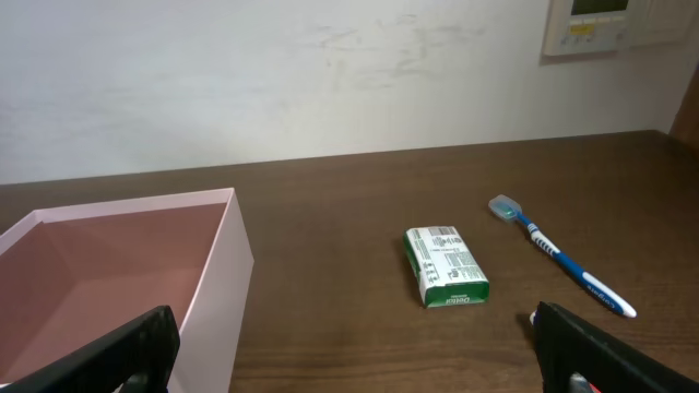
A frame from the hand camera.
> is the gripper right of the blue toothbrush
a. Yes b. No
b
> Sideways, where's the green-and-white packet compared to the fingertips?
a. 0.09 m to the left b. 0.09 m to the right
b
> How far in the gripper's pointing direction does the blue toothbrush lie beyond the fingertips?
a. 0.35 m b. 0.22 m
b
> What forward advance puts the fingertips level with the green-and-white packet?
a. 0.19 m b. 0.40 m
a
